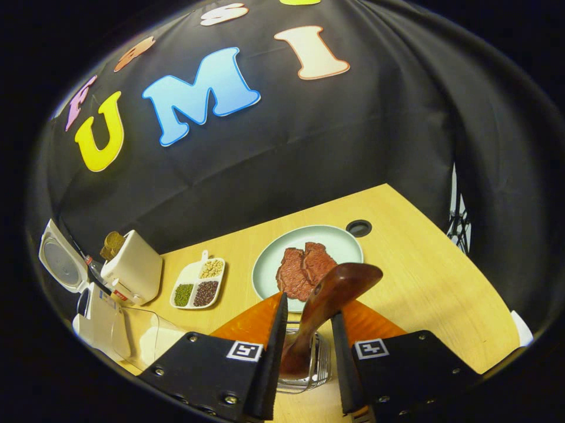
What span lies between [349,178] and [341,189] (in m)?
0.048

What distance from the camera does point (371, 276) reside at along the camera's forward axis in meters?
0.080

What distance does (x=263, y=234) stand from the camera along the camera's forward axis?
474 millimetres

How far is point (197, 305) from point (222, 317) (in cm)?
7.1

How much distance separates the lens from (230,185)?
0.572m

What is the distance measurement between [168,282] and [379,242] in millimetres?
550

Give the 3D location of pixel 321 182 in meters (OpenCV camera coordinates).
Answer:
(0.116, -0.101, 0.562)

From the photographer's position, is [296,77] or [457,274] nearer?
[457,274]

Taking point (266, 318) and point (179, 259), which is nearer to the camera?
point (266, 318)

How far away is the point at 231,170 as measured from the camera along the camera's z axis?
1.805ft

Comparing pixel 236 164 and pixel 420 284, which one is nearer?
pixel 420 284

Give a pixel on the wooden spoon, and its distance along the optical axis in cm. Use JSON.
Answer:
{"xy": [329, 299], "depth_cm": 9.0}

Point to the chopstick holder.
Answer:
[322, 368]

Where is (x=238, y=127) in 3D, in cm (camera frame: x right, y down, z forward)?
(-13.3, -27.4, 48.8)

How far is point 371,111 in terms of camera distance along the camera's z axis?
1.418 ft

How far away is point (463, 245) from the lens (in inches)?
18.92

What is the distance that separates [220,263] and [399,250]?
1.250 feet

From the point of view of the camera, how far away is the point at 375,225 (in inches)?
14.05

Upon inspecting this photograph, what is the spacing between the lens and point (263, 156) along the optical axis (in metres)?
0.530
